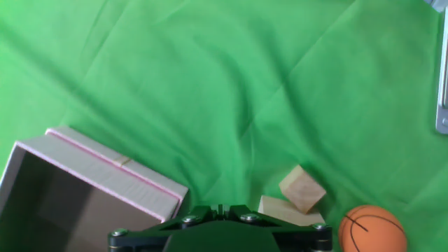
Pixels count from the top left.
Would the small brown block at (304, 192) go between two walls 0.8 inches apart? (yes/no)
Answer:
no
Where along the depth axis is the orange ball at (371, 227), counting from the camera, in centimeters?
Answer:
approximately 29.0 centimeters
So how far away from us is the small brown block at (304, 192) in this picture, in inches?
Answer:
approximately 12.1 inches
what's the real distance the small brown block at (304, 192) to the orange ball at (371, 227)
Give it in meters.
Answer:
approximately 0.066 meters
